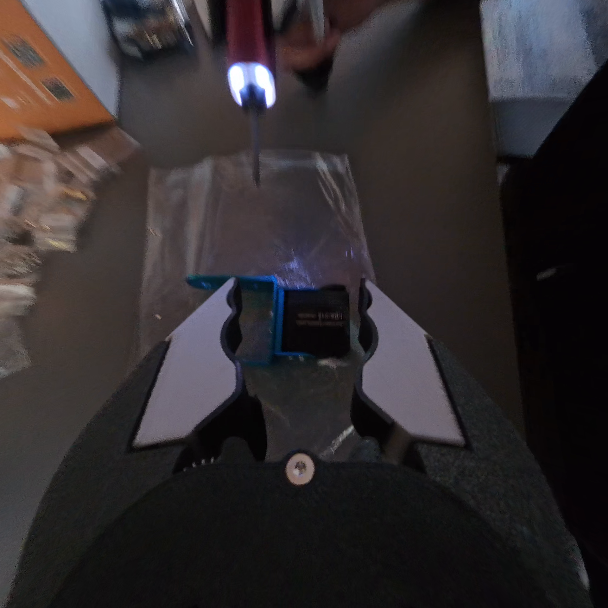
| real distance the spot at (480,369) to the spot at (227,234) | 20.5 centimetres |
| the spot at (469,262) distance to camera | 18.7 centimetres |
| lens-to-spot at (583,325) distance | 16.4 centimetres |
